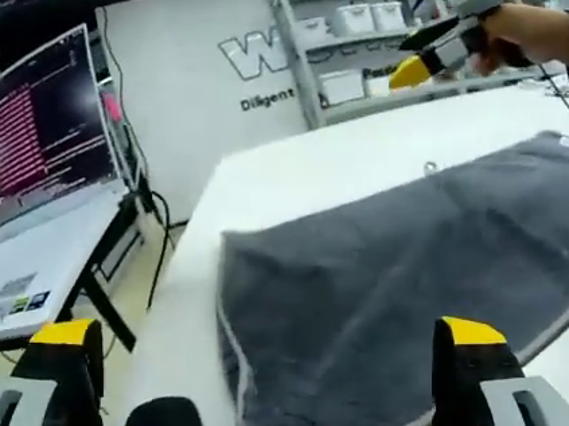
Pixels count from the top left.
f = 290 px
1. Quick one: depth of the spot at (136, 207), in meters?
2.472 m
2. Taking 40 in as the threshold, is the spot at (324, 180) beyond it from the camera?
No
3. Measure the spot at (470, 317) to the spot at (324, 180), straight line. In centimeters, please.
40.0 cm
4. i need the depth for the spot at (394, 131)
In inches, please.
29.9 in
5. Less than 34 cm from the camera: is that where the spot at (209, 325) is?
Yes
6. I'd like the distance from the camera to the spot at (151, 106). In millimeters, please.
2326 mm
